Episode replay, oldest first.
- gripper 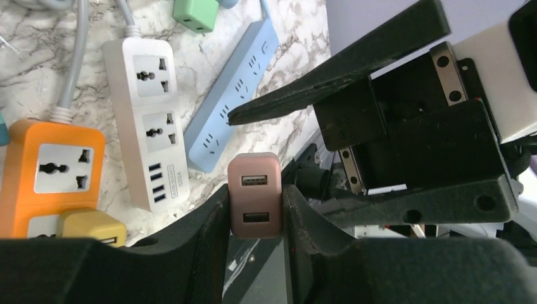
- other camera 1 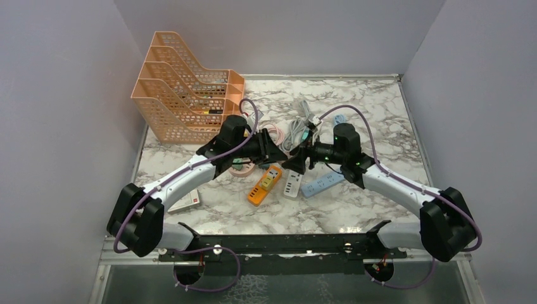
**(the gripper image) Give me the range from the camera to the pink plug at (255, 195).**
132 mm.

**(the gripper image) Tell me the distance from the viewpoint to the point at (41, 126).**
178 mm.

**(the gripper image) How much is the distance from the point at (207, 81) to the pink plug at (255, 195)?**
241 mm.

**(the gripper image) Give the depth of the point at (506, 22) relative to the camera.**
136 mm.

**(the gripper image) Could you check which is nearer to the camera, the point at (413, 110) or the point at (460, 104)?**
The point at (460, 104).

